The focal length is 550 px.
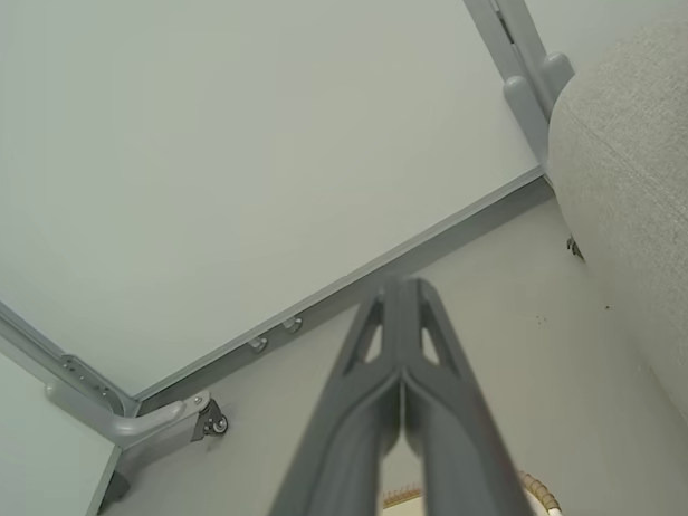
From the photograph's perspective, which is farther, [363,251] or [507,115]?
[363,251]

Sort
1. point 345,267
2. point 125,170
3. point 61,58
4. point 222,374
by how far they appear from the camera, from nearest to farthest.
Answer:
point 61,58 < point 125,170 < point 345,267 < point 222,374

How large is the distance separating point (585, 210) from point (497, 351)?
36.5 cm

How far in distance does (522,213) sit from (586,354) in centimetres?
34.5

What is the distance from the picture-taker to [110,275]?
3.294ft

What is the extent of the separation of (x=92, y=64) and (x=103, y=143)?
0.122 m

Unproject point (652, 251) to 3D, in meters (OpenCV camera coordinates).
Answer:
(0.191, -0.003, 0.326)

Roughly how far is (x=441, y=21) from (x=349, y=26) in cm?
13.4

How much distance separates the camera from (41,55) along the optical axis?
0.804 meters

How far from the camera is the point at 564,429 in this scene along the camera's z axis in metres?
0.614

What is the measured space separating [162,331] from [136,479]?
29.6 cm

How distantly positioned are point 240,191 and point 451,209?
1.174 ft

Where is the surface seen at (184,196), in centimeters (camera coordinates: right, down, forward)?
(-26.1, -10.2, 92.3)

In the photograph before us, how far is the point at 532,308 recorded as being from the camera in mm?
775

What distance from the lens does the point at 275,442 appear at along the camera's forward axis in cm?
91.3

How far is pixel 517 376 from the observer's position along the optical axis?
70.4 cm

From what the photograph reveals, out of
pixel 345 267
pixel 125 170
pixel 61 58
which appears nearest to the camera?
pixel 61 58

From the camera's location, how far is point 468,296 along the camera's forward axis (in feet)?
2.879

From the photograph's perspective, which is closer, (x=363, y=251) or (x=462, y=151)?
(x=462, y=151)

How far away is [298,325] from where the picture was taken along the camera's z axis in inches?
44.05

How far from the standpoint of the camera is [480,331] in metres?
0.805

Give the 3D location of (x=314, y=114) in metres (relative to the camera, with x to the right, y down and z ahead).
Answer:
(-0.045, -0.222, 0.850)

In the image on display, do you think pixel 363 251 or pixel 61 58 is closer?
pixel 61 58
